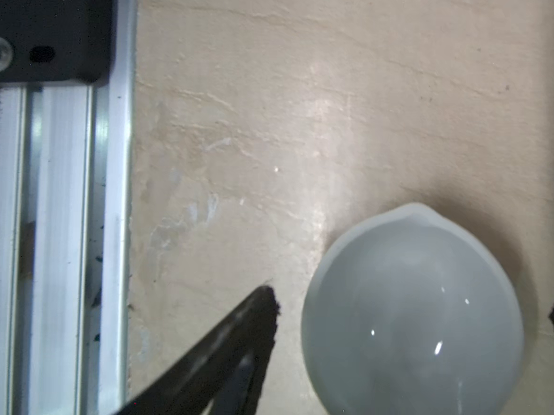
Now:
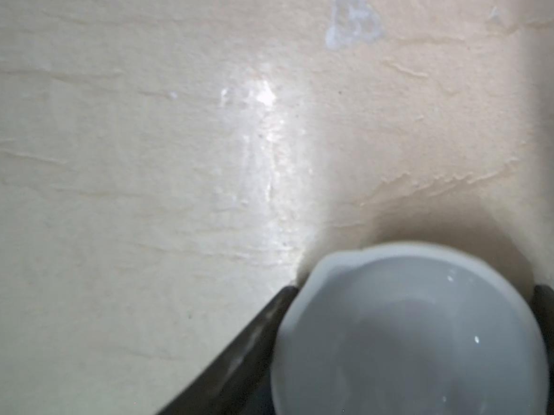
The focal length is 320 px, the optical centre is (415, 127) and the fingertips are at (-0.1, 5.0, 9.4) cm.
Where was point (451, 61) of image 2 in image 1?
out of view
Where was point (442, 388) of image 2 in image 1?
out of view
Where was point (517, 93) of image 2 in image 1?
out of view
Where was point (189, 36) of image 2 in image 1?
[450, 151]
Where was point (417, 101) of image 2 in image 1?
out of view
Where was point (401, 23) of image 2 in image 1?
out of view
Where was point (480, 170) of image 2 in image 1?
out of view
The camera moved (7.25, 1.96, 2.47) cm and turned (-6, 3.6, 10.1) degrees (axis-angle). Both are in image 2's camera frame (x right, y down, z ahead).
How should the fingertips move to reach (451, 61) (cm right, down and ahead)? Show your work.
Same point in image 1: out of view, so can't triangulate
Depth by eye ≈ 9.4 cm
Right of the camera ≈ 1.1 cm
Down from the camera ≈ -1.8 cm
From the fingertips = (right, down, depth) - fingertips = (1.1, -1.8, 9.4) - (-0.1, 5.0, 9.4) = (1.2, -6.8, 0.0) cm
If I closed now, would that point be between the fingertips? no
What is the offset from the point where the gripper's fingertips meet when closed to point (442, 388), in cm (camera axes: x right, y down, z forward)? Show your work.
Same point in image 1: out of view, so can't triangulate
Depth by eye ≈ 8.2 cm
Right of the camera ≈ 0.7 cm
Down from the camera ≈ 6.3 cm
From the fingertips = (right, down, depth) - fingertips = (0.7, 6.3, 8.2) - (-0.1, 5.0, 9.4) = (0.8, 1.3, -1.2) cm
If I closed now, would that point be between the fingertips? yes
